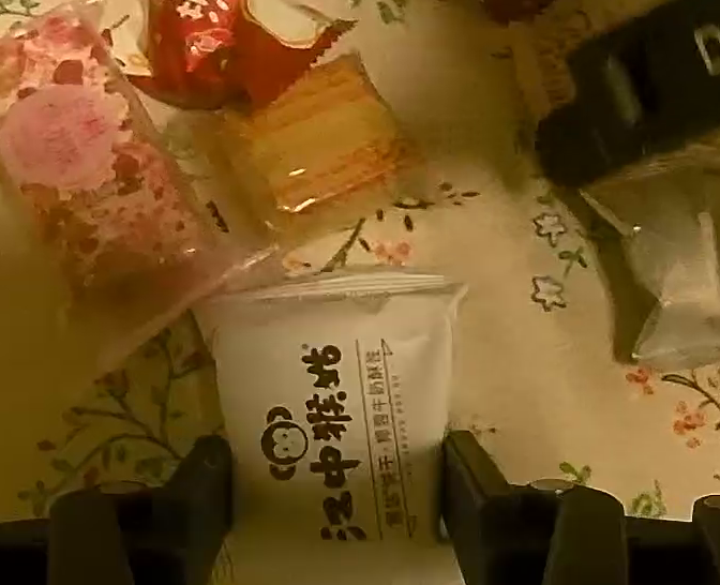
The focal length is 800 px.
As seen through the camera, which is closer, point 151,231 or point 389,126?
point 151,231

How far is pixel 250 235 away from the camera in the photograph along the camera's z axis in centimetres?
18.2

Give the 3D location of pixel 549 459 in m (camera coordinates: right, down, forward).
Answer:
(0.044, 0.039, 0.182)

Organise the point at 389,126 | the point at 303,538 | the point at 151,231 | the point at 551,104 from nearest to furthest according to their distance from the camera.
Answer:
the point at 303,538, the point at 151,231, the point at 389,126, the point at 551,104

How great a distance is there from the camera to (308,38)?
0.580 feet

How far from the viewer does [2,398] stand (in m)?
0.167

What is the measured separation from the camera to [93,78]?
174 millimetres

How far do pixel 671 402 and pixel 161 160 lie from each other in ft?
0.452

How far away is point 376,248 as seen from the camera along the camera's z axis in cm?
19.5

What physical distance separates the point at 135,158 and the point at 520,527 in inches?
4.50

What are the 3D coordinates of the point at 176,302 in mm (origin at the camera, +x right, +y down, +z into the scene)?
(-40, 2, 170)

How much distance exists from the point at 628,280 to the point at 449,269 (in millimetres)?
50

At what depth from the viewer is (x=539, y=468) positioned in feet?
0.592

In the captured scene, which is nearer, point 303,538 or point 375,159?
point 303,538

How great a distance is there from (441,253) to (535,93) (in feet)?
0.178

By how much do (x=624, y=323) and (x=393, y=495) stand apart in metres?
0.095

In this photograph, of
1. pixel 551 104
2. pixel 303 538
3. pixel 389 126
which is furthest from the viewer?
pixel 551 104

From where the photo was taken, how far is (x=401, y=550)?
13.4cm

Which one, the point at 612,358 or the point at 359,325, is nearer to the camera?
the point at 359,325

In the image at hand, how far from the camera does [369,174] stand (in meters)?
0.184

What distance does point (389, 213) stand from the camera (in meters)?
0.199

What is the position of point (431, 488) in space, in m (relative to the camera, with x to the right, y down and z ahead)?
(0.012, 0.034, 0.135)

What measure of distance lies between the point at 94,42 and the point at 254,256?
0.213ft
